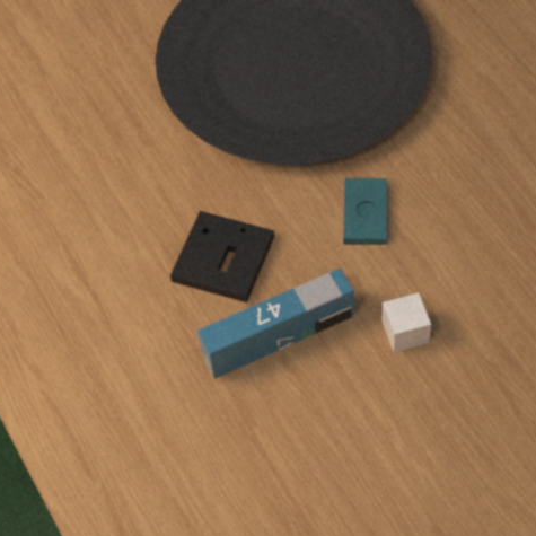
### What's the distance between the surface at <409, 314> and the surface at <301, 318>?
About 3.2 in

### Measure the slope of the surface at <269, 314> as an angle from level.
About 0 deg

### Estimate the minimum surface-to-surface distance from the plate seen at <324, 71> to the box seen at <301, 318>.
About 4.7 in

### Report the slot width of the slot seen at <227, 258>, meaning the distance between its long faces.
About 0.3 in

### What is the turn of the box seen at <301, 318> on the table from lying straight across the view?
About 25 deg

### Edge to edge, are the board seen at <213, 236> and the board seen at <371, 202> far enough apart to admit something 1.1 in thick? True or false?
True

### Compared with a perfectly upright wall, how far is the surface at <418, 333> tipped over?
About 1 deg

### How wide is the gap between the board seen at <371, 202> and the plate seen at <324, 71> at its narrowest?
About 0.7 in

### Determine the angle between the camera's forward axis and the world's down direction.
About 32 deg

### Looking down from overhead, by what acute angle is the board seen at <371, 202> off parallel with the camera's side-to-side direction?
About 87 deg

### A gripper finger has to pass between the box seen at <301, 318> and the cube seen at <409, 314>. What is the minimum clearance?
About 0.9 in

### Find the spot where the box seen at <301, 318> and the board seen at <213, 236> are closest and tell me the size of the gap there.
About 1.1 in

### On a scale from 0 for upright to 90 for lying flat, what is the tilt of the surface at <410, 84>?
About 72 deg

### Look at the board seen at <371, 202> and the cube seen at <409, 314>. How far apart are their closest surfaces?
About 2.7 in

